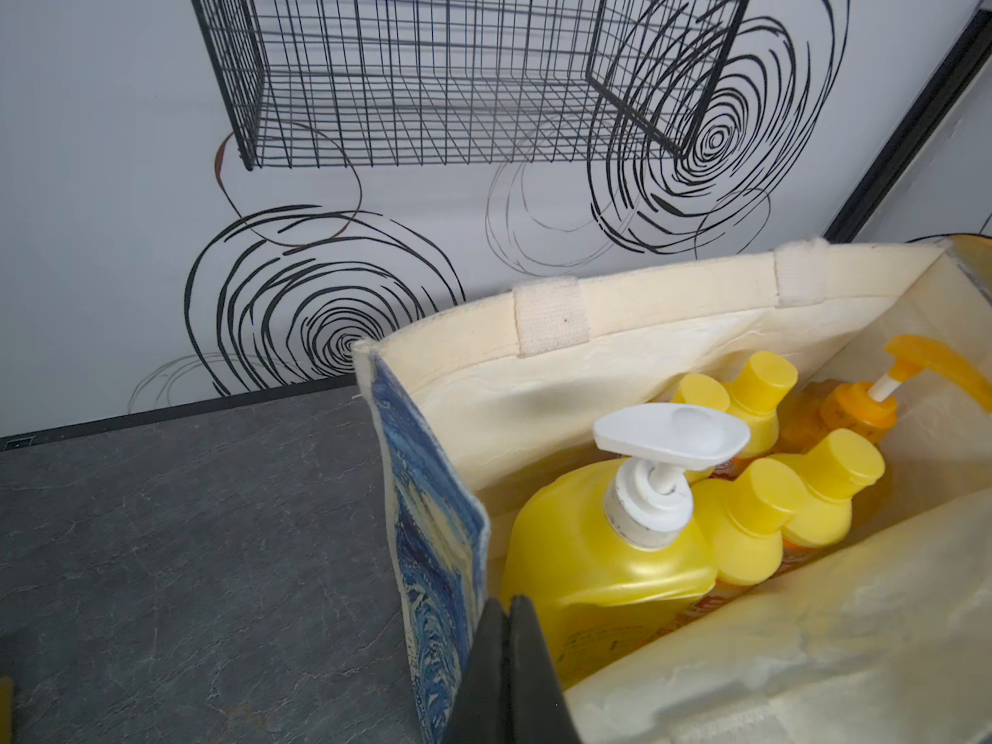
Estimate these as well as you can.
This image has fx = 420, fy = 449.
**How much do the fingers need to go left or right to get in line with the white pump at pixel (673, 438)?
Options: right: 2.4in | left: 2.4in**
right: 2.4in

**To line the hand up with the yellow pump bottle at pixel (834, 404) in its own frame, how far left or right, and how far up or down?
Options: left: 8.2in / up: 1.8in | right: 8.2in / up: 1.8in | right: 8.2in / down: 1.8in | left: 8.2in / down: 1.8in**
right: 8.2in / down: 1.8in

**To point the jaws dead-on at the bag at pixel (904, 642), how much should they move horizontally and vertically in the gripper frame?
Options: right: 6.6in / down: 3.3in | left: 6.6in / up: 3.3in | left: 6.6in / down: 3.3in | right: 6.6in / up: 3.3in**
right: 6.6in / down: 3.3in

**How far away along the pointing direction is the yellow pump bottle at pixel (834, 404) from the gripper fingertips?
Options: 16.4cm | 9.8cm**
16.4cm

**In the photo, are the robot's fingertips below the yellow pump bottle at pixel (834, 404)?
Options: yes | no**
yes

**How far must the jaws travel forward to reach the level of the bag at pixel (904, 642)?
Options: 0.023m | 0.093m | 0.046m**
0.046m

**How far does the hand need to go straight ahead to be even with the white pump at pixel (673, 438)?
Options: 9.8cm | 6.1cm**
6.1cm

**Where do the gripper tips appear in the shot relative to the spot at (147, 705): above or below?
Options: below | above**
above

